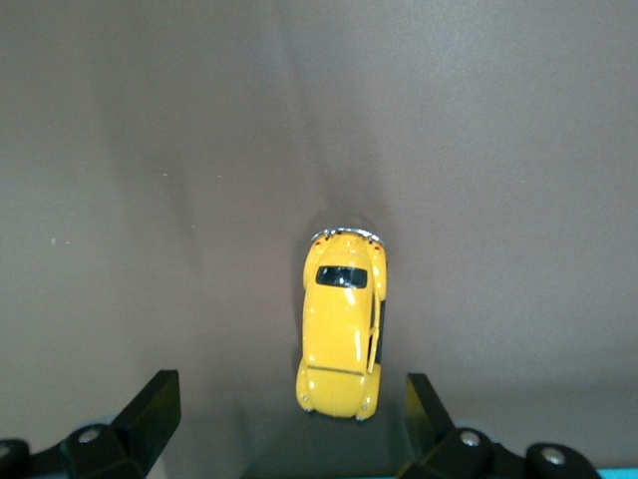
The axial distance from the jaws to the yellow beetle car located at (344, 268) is 4.1 cm.
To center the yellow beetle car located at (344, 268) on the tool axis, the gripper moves 2.3 cm right and 4.1 cm up.
